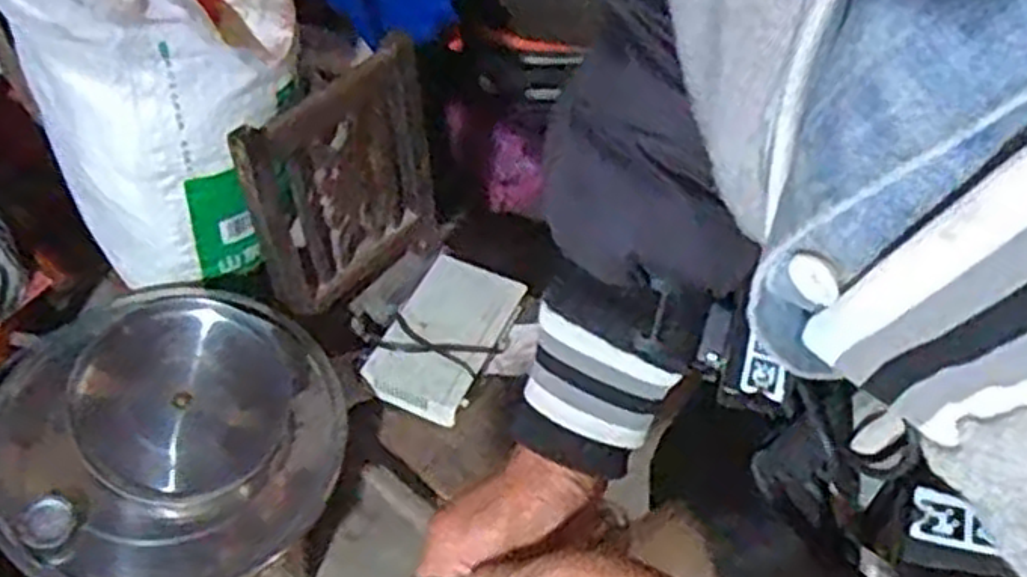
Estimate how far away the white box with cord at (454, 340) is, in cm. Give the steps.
Edges: (487, 270), (398, 409)
True size ~ 20.1 cm
Size in the image = sqrt((487 - 398)**2 + (409 - 270)**2) = 165 px
Focal length ~ 940 px
Distance = focal length * true size / size in the image = 940 * 20.1 / 165 = 114.5 cm
